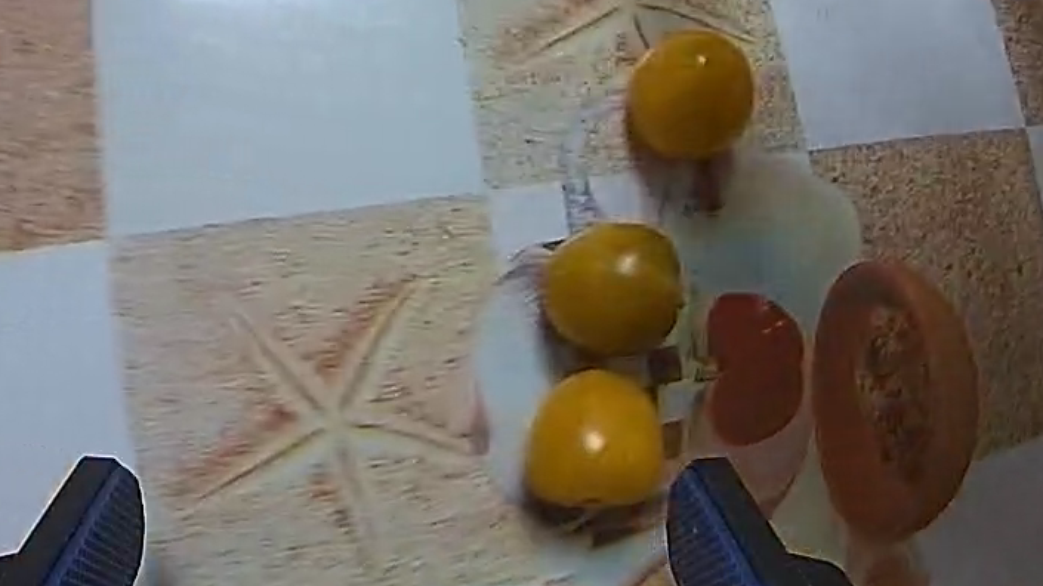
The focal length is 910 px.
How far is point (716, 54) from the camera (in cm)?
14.4
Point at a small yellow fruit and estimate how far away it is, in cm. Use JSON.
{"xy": [613, 284], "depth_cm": 13.7}
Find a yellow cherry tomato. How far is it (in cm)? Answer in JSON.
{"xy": [596, 452], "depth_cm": 13.3}
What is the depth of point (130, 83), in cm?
15.2
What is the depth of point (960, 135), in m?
0.168
